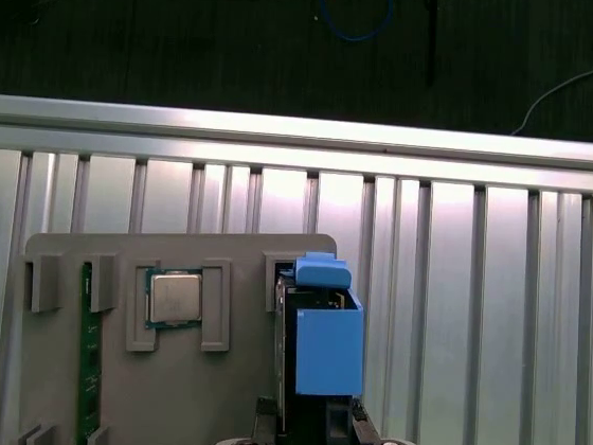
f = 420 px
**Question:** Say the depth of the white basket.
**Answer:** There isn't a white basket in this view.

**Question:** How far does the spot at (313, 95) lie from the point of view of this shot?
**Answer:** The camera is 1137 millimetres from the spot at (313, 95).

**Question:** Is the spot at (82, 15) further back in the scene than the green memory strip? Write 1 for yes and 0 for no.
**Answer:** 1

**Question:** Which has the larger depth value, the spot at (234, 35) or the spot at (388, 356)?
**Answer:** The spot at (234, 35) is farther.

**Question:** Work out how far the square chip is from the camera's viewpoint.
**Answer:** 260 millimetres, roughly.

